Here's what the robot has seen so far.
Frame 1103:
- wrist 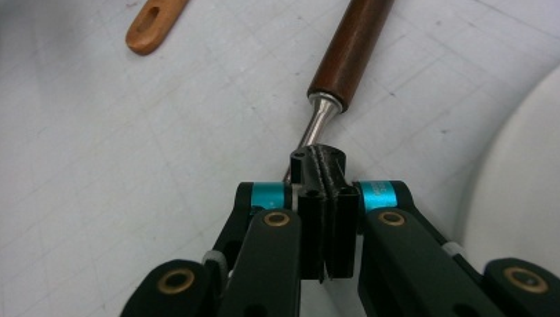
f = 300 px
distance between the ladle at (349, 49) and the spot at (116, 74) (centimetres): 14
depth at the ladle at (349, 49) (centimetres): 10
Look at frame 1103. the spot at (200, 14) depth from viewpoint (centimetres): 18
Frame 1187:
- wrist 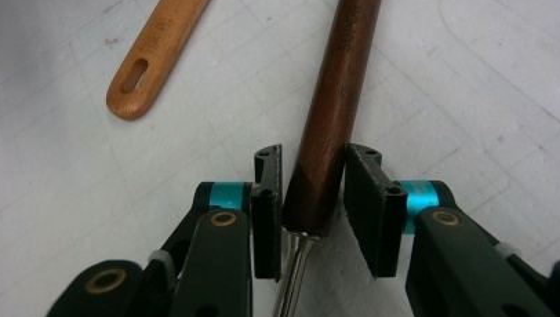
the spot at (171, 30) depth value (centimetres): 15
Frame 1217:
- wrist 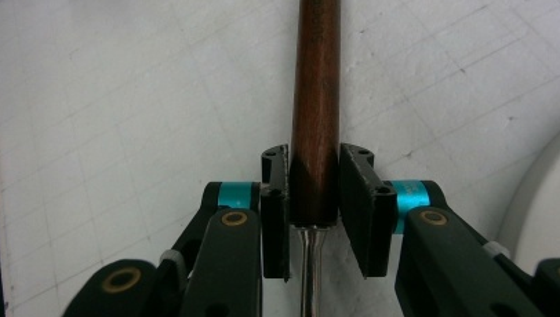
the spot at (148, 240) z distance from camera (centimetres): 13
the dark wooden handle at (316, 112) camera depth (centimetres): 9
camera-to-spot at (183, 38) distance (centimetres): 15
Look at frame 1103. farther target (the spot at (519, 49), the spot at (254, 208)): spot at (519, 49)
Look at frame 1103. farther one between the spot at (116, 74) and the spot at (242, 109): spot at (116, 74)
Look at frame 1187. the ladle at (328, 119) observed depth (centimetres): 9
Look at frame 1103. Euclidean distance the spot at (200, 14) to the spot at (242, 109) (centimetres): 8
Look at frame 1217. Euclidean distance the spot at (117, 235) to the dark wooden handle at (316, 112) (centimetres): 10
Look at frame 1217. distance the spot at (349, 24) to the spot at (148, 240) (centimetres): 13
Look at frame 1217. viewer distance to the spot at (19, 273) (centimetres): 14
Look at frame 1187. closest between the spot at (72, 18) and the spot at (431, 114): spot at (431, 114)
